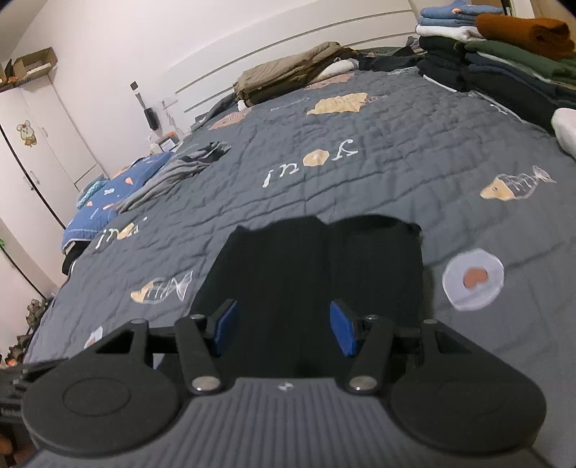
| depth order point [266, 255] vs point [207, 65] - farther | point [207, 65] |
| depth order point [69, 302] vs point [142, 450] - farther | point [69, 302] |
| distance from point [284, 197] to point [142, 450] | 43.2 centimetres |
